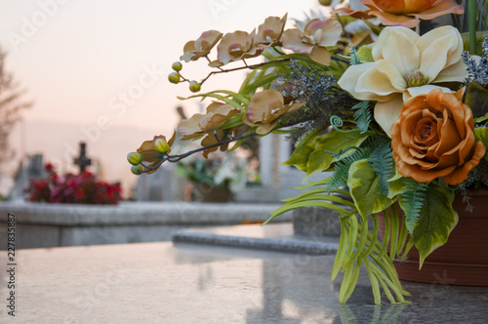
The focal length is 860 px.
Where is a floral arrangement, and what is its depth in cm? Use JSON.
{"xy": [73, 189], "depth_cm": 432.1}
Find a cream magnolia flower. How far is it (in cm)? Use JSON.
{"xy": [405, 69], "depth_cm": 118.2}
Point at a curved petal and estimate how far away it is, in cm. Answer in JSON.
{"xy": [438, 51], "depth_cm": 117.3}
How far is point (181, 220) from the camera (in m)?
4.019
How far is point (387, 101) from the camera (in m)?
1.182
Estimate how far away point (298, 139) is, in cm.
125.3
